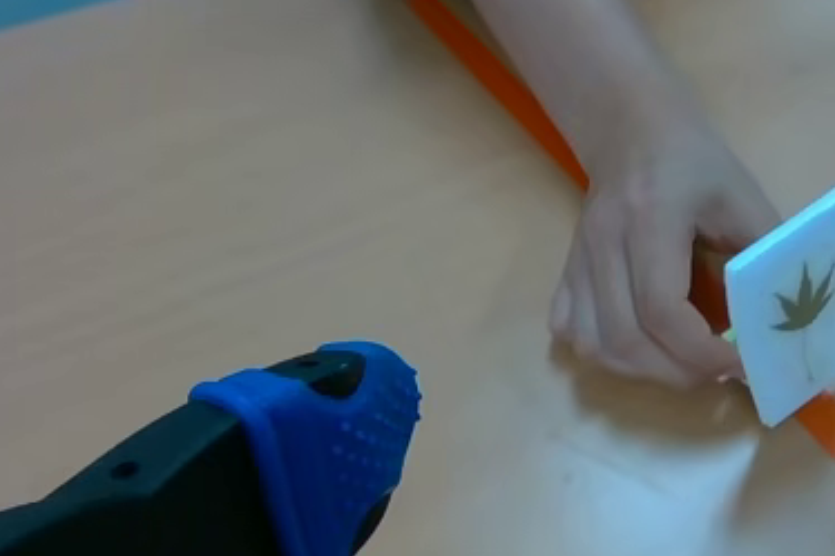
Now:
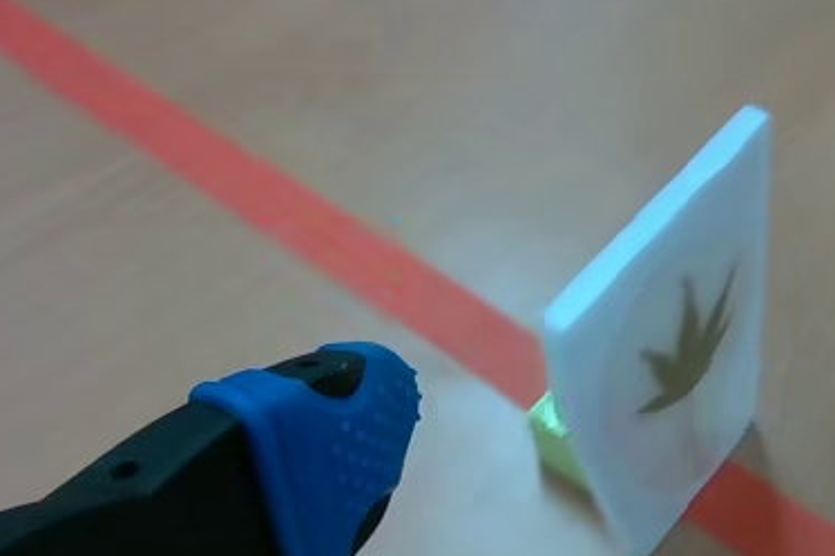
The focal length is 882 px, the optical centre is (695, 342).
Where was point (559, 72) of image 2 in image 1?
[798, 155]
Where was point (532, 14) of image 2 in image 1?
[790, 114]
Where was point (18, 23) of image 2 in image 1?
[488, 62]
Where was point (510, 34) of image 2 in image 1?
[773, 124]
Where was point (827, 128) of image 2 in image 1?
out of view
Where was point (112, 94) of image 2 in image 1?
[534, 116]
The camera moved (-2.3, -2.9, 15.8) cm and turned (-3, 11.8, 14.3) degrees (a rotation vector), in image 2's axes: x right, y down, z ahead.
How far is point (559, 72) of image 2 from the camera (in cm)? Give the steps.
In image 1: (798, 155)
Lens distortion: small
Corrected for the turn = (798, 155) rotated by (3, -11.8, -14.3) degrees = (562, 109)
Disparity in y = 109 − 72 = 37 px
Pixels from centre = 109 − 342 = -233 px
Depth = (focal length × move down − pixels from centre × move ahead) ÷ disparity = (882 × (-2.9) − (-233) × 15.8) ÷ 37 = (-2557.8 − (-3681.4)) ÷ 37 = 1123.6 ÷ 37 = 30.4 cm
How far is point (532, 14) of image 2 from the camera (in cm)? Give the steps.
In image 1: (790, 114)
Lens distortion: small
Corrected for the turn = (790, 114) rotated by (3, -11.8, -14.3) degrees = (543, 69)
Disparity in y = 69 − 14 = 55 px
Pixels from centre = 69 − 342 = -273 px
Depth = (focal length × move down − pixels from centre × move ahead) ÷ disparity = (882 × (-2.9) − (-273) × 15.8) ÷ 55 = (-2557.8 − (-4313.4)) ÷ 55 = 1755.6 ÷ 55 = 31.9 cm
